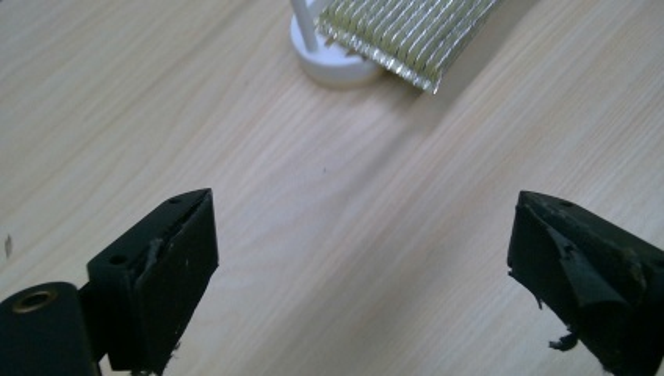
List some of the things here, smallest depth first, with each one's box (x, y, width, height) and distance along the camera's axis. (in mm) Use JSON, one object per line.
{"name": "gold ribbed packet", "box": [316, 0, 185, 92], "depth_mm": 191}
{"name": "white plastic stand", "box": [290, 0, 92, 88], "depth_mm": 207}

